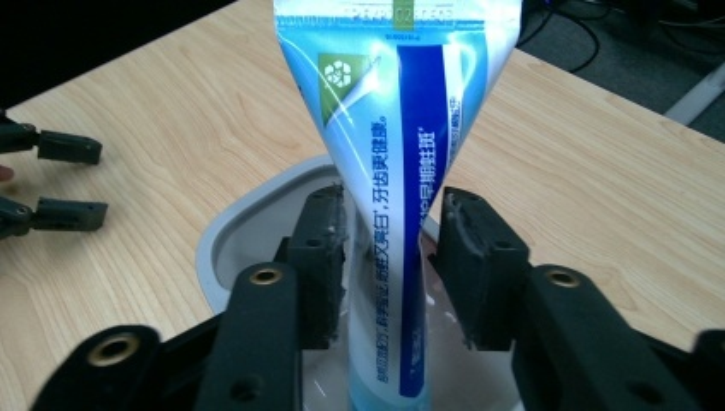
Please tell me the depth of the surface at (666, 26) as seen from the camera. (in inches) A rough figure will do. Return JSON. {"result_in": 54}
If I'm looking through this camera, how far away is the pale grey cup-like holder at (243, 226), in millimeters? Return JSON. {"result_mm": 144}
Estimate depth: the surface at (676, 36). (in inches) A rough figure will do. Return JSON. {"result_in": 53}
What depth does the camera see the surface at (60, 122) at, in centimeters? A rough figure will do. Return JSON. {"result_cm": 35}
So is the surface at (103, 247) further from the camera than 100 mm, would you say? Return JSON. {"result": true}
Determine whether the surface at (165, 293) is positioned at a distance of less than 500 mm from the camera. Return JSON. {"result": true}
